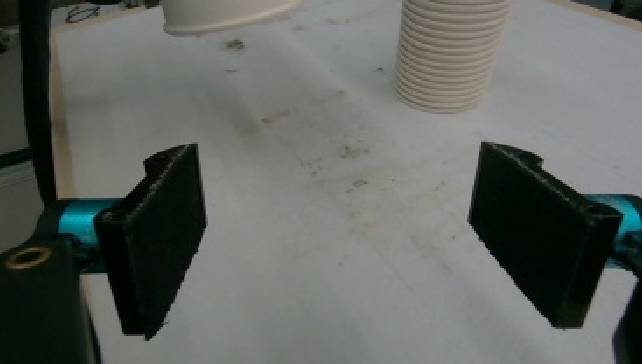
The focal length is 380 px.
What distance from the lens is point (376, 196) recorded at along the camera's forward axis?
0.23m

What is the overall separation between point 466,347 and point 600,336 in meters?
0.06

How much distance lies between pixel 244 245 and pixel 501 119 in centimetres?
20.5

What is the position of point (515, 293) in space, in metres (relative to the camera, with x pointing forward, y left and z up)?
(0.182, -0.092, -0.053)

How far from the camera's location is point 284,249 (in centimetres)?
20.5

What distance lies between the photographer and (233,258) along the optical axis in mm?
203

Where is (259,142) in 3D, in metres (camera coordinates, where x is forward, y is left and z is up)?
(0.274, 0.044, 0.028)

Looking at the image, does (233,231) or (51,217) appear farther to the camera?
(233,231)

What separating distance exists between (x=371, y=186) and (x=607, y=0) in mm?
2532

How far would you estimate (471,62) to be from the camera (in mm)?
264

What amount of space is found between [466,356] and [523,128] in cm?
17.6

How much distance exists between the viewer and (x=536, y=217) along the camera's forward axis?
8.7cm

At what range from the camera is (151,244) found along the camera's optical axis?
0.08 m

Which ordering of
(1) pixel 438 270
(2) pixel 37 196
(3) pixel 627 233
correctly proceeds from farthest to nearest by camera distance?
1. (2) pixel 37 196
2. (1) pixel 438 270
3. (3) pixel 627 233

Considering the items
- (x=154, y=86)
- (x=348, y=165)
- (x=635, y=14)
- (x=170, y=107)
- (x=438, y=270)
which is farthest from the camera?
(x=635, y=14)

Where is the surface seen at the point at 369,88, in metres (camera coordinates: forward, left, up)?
(0.320, -0.040, 0.078)

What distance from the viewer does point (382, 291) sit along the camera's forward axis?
0.19 metres

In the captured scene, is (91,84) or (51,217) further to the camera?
(91,84)

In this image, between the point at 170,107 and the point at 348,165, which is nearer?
the point at 348,165

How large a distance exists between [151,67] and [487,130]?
307mm

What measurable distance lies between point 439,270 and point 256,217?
105mm

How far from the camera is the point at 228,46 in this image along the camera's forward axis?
391 mm

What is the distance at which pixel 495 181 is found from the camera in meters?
0.10
